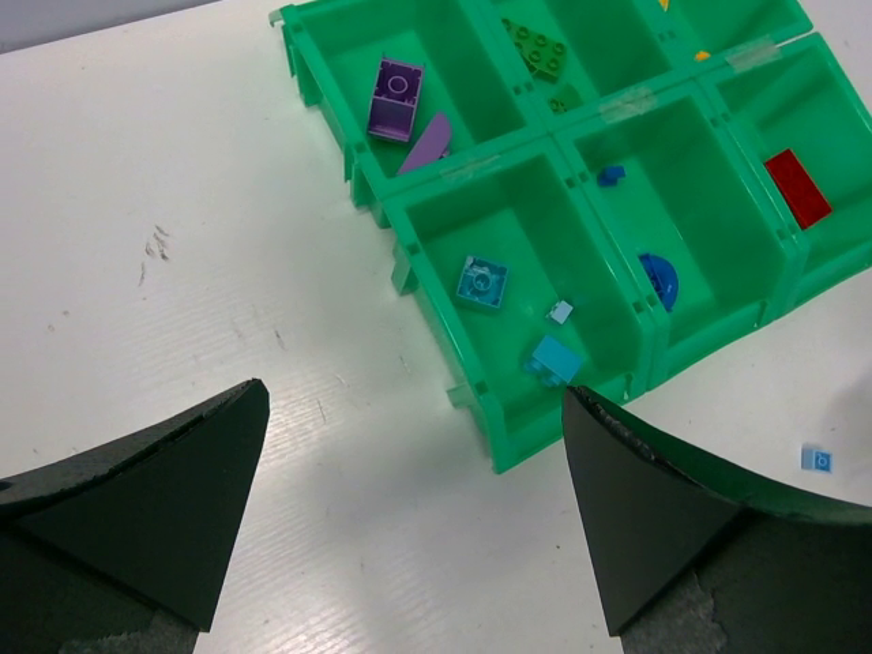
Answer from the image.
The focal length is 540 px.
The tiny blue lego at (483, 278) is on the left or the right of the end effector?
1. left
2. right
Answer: 2
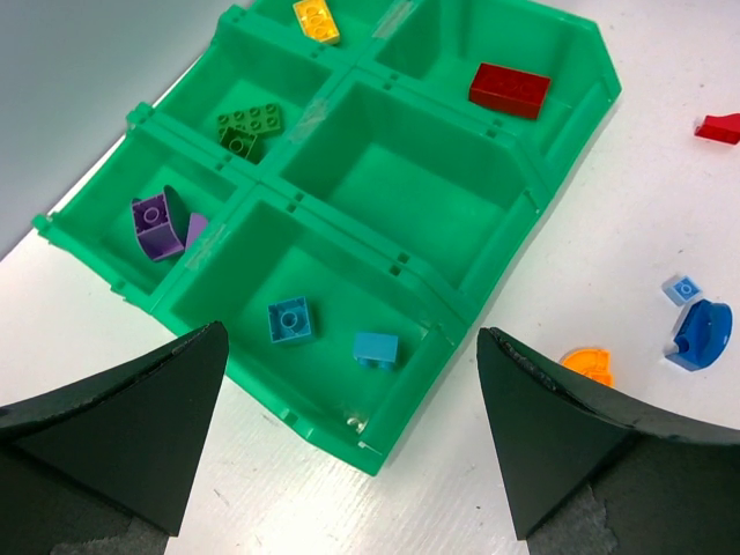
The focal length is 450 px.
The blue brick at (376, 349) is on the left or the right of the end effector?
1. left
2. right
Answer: 2
